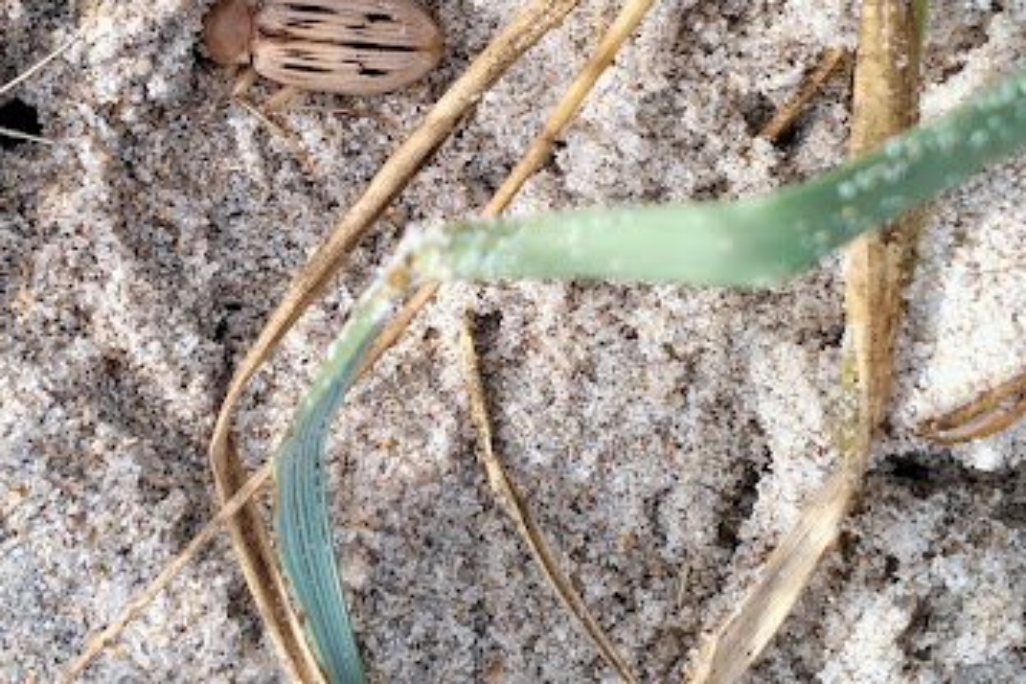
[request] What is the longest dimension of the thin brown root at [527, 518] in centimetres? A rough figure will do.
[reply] 3
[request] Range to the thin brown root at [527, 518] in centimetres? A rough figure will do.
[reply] 15
